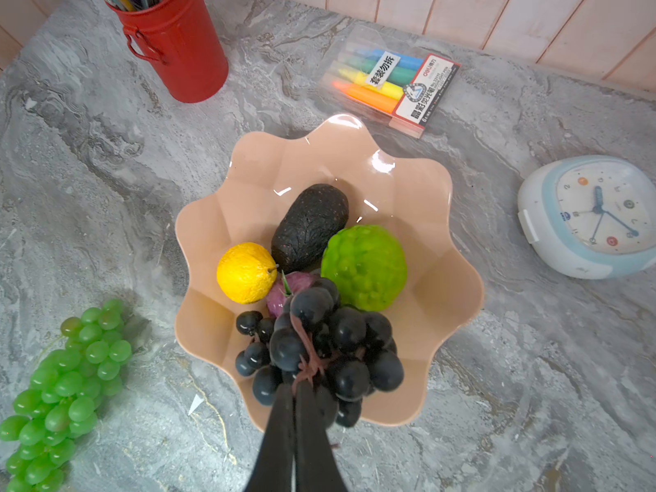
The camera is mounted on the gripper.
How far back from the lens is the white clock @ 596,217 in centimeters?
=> The depth is 26.7 centimetres.
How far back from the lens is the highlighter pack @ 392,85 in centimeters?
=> The depth is 32.7 centimetres.
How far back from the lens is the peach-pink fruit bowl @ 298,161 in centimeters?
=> The depth is 28.0 centimetres.
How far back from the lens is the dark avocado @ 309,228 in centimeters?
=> The depth is 24.4 centimetres.
